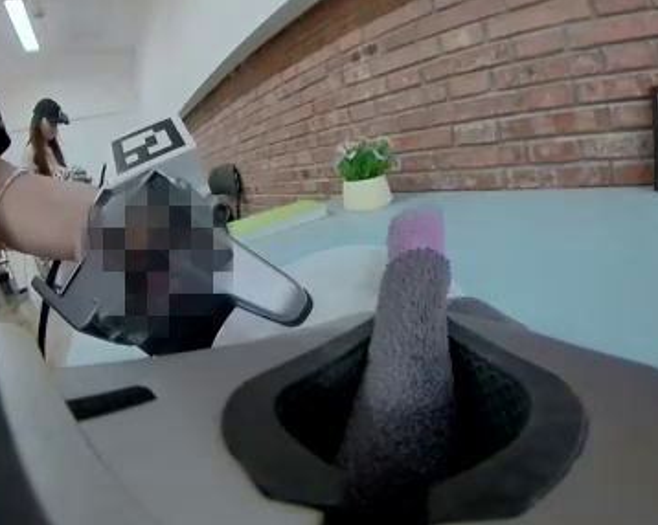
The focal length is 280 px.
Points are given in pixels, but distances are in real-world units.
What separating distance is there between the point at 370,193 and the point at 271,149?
82.3cm

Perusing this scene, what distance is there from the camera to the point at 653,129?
0.25m

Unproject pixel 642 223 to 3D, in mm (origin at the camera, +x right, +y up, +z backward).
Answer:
(436, 21, -239)

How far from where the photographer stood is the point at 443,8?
1.448ft

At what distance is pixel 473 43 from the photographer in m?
0.44

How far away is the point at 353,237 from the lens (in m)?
0.54

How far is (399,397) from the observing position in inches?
2.96

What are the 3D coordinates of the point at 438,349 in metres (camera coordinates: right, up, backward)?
(0.031, -0.027, -0.081)

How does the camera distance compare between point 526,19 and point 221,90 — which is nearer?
point 526,19

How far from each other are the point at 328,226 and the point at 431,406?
580mm

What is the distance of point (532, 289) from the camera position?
9.80 inches

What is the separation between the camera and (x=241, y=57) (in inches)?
43.38

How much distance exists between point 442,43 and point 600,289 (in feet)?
2.11

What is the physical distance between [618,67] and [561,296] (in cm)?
49.4

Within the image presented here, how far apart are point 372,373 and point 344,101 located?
923 mm

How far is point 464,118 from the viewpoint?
0.55 meters

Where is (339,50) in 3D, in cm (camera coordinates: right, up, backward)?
(-0.3, 67.8, -74.3)

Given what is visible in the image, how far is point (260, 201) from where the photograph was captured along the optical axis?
159.4 centimetres

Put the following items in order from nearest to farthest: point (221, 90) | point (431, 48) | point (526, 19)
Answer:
point (526, 19), point (431, 48), point (221, 90)

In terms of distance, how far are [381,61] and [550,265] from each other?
0.71m

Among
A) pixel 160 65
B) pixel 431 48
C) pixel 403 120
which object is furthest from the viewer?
pixel 160 65

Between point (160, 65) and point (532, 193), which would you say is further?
point (160, 65)

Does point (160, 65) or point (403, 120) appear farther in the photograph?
point (160, 65)
